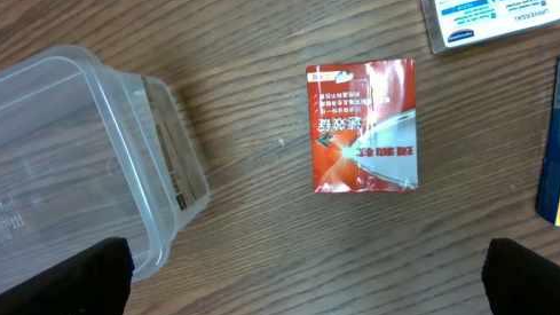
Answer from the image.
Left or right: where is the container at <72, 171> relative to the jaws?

left

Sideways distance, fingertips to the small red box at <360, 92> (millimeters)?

right: 37 millimeters

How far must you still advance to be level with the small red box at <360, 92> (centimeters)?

approx. 15.8 centimeters

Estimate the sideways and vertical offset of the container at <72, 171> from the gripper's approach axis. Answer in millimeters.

left: 194 millimeters / down: 94 millimeters

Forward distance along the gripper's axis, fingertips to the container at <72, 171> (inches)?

approx. 7.6 inches

